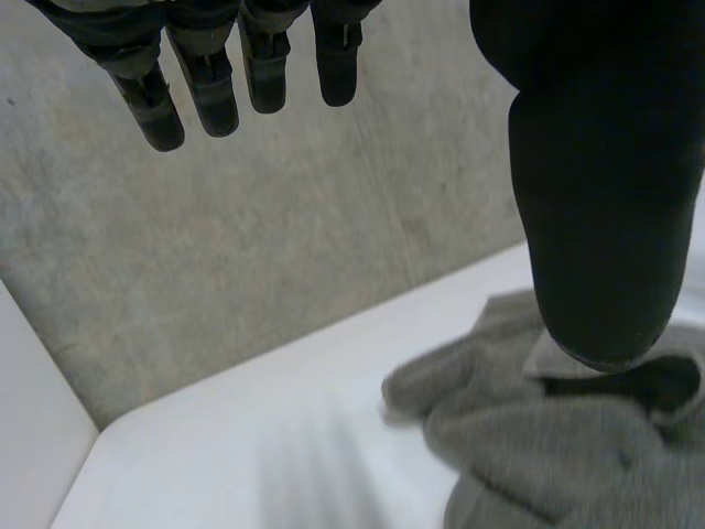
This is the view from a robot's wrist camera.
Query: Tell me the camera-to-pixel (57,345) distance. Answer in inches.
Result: 25.3in
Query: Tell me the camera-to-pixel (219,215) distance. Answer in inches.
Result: 25.7in
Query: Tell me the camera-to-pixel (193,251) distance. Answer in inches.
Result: 25.9in
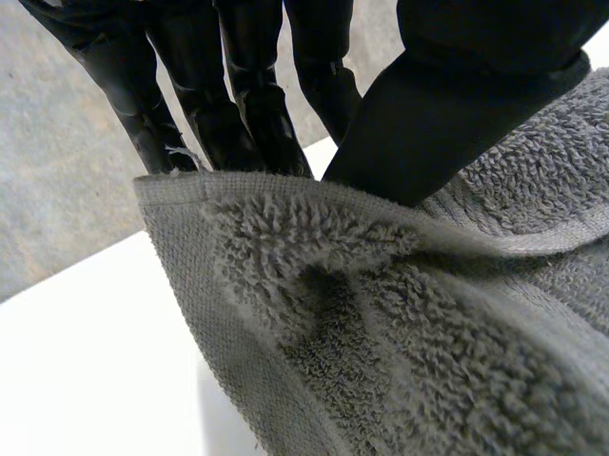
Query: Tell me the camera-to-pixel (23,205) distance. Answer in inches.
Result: 17.5in
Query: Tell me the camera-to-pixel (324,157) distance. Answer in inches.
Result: 18.7in
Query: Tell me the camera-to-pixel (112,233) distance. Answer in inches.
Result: 19.2in
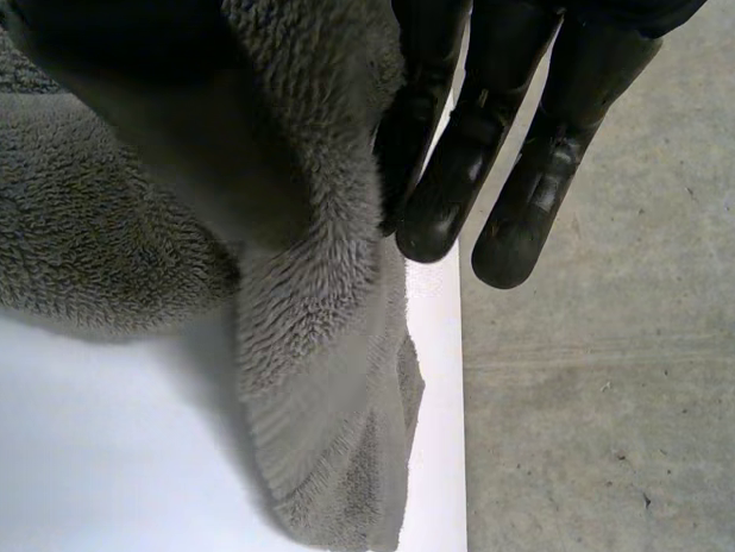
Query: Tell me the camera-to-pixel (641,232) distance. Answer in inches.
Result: 20.3in
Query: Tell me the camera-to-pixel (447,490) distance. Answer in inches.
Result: 17.7in
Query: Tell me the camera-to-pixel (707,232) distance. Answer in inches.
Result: 19.1in
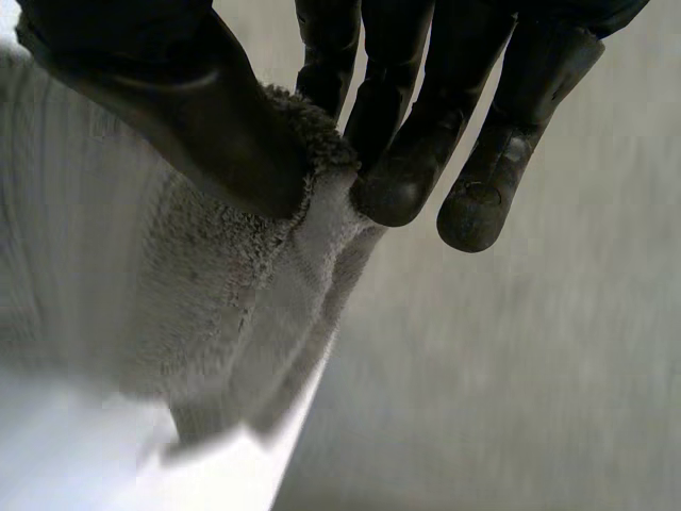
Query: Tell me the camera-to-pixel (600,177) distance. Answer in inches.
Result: 20.6in
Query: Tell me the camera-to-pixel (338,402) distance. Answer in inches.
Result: 28.6in
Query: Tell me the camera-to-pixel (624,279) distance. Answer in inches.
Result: 21.7in
